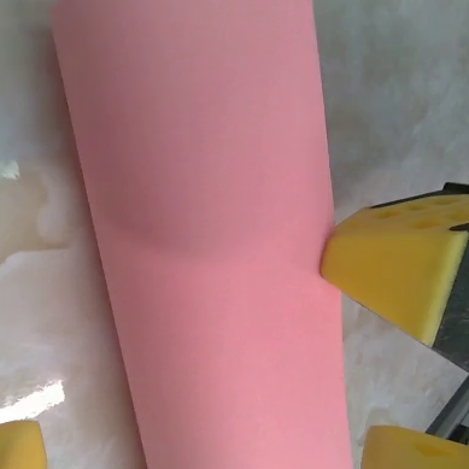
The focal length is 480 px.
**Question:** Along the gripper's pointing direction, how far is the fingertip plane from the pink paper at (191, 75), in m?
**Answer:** roughly 0.050 meters

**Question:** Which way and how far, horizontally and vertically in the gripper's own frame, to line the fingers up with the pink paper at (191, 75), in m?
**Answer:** 0.003 meters to the left, 0.065 meters up

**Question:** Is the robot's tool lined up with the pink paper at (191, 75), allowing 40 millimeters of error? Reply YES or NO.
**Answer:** NO

